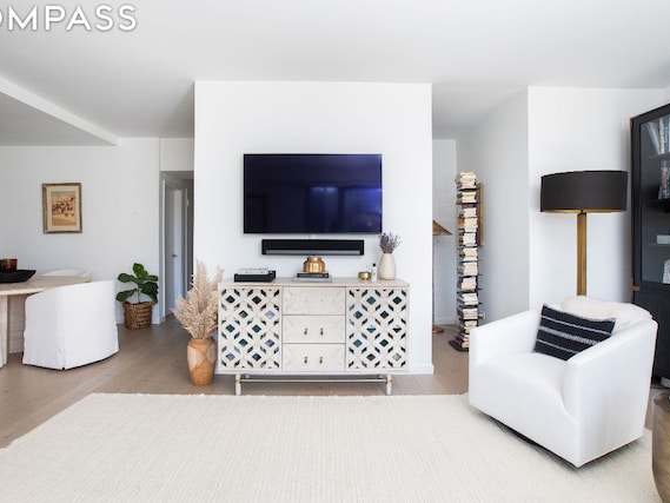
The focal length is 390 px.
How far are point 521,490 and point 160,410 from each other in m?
2.07

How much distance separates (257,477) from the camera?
1774mm

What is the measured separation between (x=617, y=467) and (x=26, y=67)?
15.0ft

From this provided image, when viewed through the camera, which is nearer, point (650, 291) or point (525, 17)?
point (525, 17)

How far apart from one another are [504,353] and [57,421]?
277 centimetres

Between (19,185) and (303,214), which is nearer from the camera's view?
(303,214)

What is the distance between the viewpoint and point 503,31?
8.21ft

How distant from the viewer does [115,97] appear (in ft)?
11.5

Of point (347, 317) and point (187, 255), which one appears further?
point (187, 255)

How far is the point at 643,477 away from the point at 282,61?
3223mm

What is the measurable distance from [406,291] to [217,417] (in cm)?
153

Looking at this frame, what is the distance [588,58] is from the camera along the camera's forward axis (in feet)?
9.54

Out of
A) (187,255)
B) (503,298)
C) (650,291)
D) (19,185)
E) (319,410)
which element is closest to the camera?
(319,410)

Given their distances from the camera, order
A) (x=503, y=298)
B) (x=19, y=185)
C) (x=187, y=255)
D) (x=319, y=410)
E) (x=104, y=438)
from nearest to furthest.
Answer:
1. (x=104, y=438)
2. (x=319, y=410)
3. (x=503, y=298)
4. (x=19, y=185)
5. (x=187, y=255)

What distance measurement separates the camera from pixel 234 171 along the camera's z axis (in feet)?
10.5

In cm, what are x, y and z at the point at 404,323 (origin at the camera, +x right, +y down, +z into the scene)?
(50, 52, 282)

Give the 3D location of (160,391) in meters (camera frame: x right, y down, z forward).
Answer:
(-1.29, 1.03, 2.79)

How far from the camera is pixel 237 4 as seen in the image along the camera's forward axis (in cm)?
216

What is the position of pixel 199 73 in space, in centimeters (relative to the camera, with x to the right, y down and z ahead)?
(-108, -142, 303)

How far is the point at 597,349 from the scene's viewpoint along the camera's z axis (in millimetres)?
1905

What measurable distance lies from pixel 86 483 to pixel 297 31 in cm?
272

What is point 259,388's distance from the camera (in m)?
2.92

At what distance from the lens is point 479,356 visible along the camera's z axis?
2.36m
